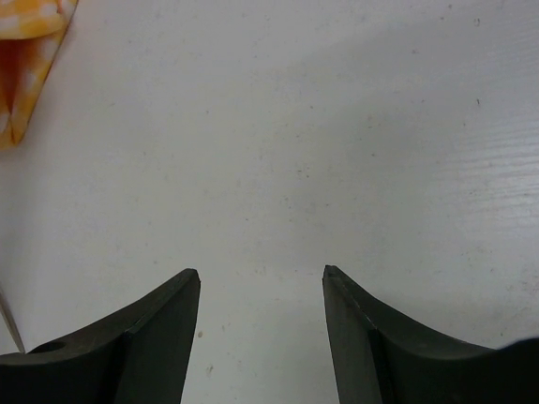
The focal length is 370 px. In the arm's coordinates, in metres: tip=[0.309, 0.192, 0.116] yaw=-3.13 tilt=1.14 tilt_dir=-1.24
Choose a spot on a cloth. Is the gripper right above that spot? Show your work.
Cloth: pixel (26, 33)
Where the gripper would land: (348, 279)
Error right in the picture ≈ -0.345 m
Error up in the picture ≈ 0.280 m
Picture right, in the arm's axes = (cos(yaw), sin(yaw)) = (cos(-3.13), sin(-3.13)) = (-1.000, -0.012)
Picture up, in the arm's axes = (-sin(yaw), cos(yaw)) = (0.012, -1.000)
Move = error right · picture right + error up · picture up = -0.345 · (-1.000, -0.012) + 0.280 · (0.012, -1.000) = (0.348, -0.276) m
Target = tip + move = (0.309, 0.192) + (0.348, -0.276) = (0.657, -0.084) m
Length of the move = √(0.348² + (-0.276)²) = 0.444 m
Lined up (within 0.02 m)? 0.444 ≥ 0.02, so no
